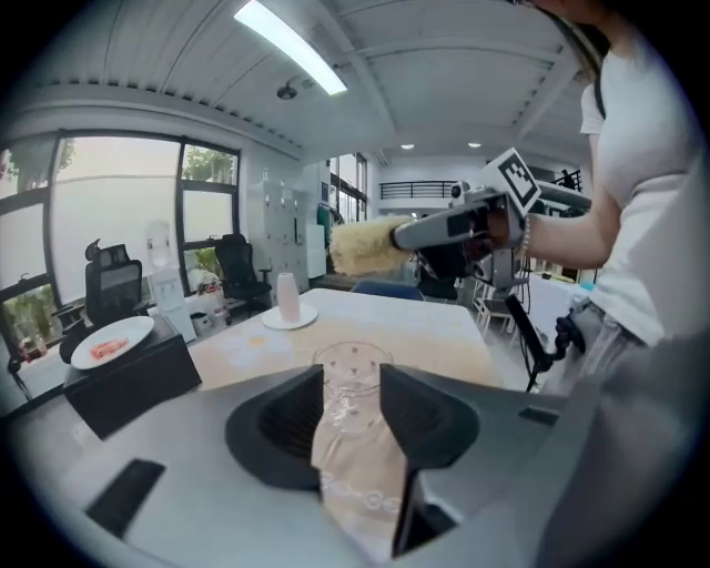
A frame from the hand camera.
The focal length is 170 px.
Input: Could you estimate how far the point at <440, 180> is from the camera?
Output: 4.00 metres
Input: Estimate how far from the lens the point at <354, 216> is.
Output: 4.78 metres
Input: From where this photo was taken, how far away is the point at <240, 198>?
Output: 2.08 metres
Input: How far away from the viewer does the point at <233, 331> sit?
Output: 0.36 metres
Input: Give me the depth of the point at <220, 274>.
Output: 1.94 metres
